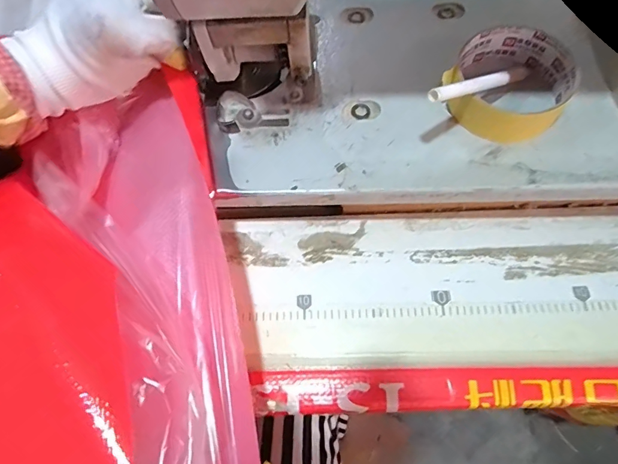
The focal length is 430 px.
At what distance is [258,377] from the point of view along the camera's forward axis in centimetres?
29.6

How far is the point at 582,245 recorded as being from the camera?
1.074ft

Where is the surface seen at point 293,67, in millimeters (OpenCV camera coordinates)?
(-11, -116, 302)

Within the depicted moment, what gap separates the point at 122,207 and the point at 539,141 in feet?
0.983

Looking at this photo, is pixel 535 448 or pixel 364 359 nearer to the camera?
pixel 364 359

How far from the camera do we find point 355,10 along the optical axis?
365 millimetres

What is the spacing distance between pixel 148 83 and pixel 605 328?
38.5 centimetres

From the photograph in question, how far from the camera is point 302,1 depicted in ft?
0.780

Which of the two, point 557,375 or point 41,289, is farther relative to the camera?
point 557,375

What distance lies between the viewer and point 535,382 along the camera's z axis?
0.937 ft

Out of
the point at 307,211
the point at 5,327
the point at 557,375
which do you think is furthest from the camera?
the point at 307,211

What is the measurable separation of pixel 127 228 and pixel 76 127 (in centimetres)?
8.3

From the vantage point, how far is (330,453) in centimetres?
46.1

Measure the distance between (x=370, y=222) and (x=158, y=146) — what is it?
0.567ft

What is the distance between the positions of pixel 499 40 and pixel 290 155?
17.7 centimetres

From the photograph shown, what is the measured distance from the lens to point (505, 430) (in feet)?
3.091

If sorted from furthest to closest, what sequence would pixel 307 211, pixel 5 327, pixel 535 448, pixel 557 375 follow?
pixel 535 448 → pixel 307 211 → pixel 557 375 → pixel 5 327

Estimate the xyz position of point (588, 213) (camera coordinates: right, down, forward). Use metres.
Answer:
(0.221, -0.014, 0.337)

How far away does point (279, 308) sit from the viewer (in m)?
0.317

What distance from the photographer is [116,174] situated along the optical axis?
12.64 inches

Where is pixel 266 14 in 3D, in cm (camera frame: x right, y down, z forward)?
(-2.5, -12.6, 24.8)

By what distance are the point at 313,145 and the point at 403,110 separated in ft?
0.239
